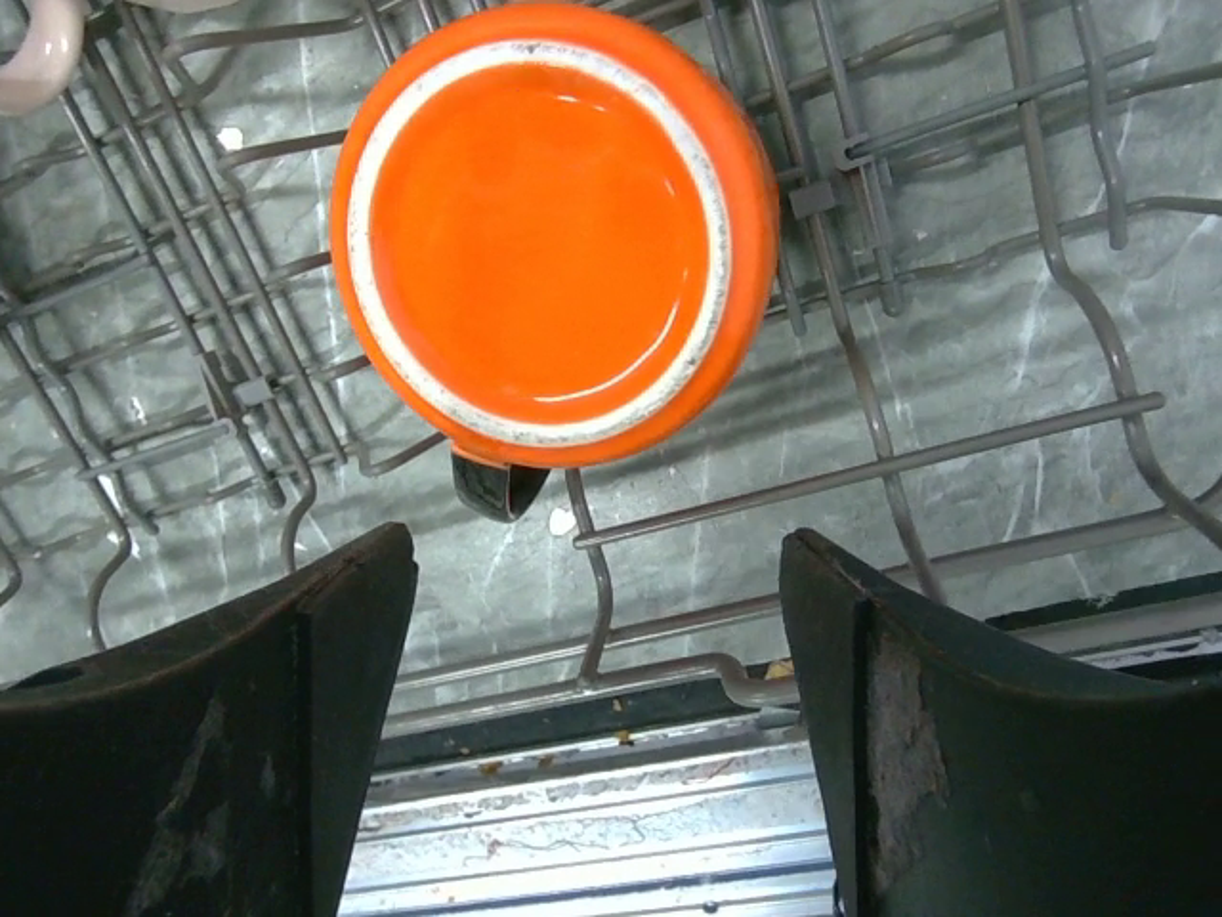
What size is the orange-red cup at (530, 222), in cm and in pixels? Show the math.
Physical size ≈ 8.0 cm
Endpoints: (391, 64), (698, 413)
Size in the image = √((698 - 391)² + (413 - 64)²) = 465 px
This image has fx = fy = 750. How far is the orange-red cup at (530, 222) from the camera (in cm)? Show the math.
Distance from the camera = focal length × physical size / size in the image = 750 × 8.0 / 465 = 12.9 cm
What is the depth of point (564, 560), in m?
0.27
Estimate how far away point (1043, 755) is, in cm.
5.6
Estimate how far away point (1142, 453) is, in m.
0.23
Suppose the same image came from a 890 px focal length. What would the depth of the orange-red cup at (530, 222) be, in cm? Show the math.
Distance from the camera = focal length × physical size / size in the image = 890 × 8.0 / 465 = 15.3 cm
